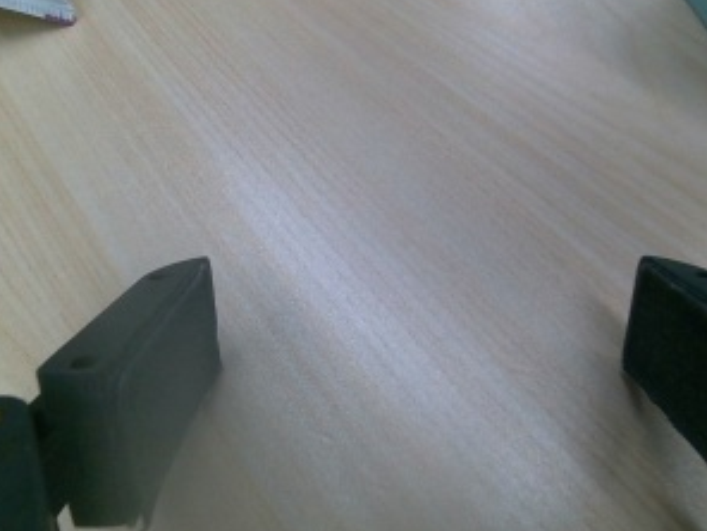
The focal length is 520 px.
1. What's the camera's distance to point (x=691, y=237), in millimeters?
Around 112 mm.
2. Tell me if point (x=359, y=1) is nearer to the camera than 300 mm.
yes
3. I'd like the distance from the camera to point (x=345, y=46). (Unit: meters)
0.146 m from the camera.
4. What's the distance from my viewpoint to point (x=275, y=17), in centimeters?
Close to 15.3 cm.
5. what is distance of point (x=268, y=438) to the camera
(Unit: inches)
Around 3.8 in.
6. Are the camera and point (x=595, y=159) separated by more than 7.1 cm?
yes
